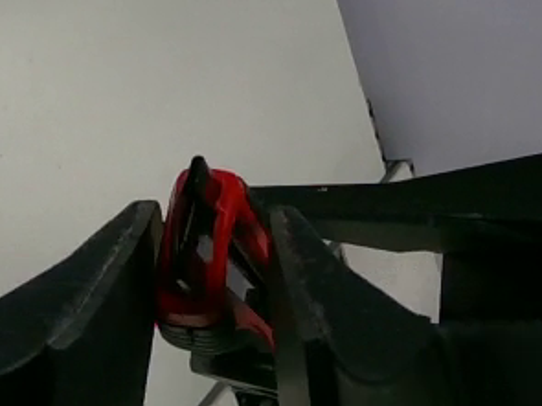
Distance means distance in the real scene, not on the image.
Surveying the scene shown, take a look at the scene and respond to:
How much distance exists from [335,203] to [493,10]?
624 millimetres

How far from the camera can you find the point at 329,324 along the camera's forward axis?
8.5cm

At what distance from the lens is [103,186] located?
1.570ft

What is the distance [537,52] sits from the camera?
72.4cm

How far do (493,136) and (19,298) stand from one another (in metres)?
0.761

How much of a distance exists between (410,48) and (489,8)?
9.8cm

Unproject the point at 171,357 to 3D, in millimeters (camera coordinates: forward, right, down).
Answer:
(535, -73, 112)

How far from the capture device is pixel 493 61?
0.750 meters

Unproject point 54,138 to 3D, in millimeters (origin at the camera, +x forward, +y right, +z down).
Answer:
(445, -136, -41)

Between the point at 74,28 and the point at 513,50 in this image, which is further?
the point at 513,50

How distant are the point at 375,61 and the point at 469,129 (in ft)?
0.423

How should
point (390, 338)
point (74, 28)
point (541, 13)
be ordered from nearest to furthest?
1. point (390, 338)
2. point (74, 28)
3. point (541, 13)

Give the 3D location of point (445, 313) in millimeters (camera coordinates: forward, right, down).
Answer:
(215, 51, 32)

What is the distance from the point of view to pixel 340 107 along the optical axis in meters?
0.740

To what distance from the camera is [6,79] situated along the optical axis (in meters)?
0.416

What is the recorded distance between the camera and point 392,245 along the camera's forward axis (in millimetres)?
182

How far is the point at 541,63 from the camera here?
72.8 centimetres

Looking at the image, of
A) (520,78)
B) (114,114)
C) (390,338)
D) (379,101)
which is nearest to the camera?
(390,338)

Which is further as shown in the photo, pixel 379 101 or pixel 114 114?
pixel 379 101

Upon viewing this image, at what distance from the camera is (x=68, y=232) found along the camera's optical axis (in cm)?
45.6

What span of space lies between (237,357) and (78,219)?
1.060 feet

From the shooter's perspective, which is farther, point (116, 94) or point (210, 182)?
point (116, 94)

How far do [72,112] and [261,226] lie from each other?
0.336m
